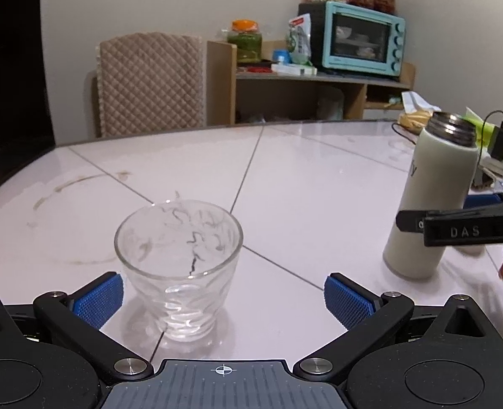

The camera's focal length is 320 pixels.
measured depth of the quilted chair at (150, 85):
111.0 cm.
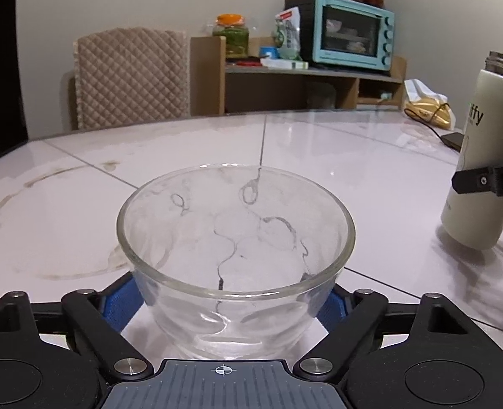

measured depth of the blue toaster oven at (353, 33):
115.5 cm.
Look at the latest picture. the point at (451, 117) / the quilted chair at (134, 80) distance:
100.8 cm.
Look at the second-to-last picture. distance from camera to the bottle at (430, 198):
25.3 cm.
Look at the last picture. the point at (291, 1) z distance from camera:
114.6 cm.
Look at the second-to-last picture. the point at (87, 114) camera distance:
121.0 cm.
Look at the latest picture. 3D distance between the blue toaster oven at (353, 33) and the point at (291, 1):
29.4 cm.
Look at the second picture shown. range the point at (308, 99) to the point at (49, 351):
141.4 cm.
